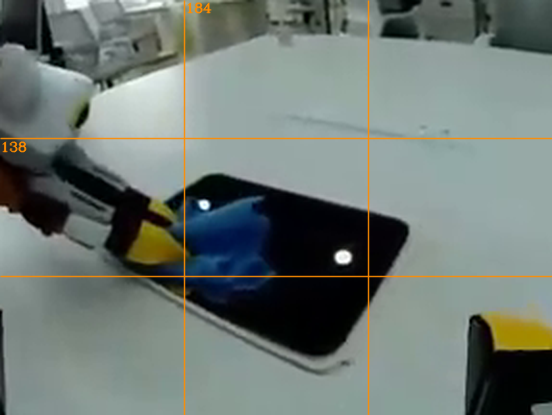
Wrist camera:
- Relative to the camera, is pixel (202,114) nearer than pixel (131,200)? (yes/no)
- No.
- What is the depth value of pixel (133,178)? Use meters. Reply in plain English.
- Roughly 0.461 m.
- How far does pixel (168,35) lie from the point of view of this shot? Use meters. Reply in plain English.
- Maybe 4.060 m.
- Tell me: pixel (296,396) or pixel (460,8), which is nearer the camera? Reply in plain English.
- Going with pixel (296,396).
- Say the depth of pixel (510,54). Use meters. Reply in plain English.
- I'd say 0.801 m.
